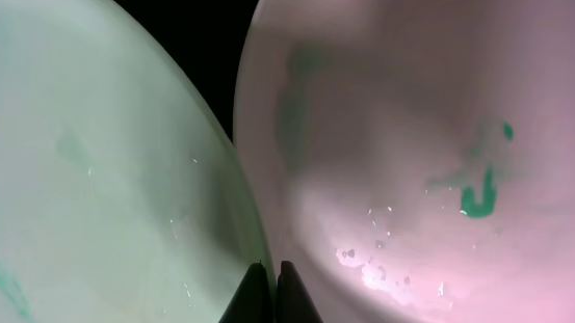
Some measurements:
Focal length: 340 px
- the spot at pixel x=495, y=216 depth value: 12.1 cm
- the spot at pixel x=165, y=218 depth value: 10.9 cm
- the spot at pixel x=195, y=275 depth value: 11.1 cm
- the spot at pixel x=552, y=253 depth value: 12.2 cm
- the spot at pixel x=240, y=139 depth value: 11.3 cm
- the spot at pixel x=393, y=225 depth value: 12.4 cm
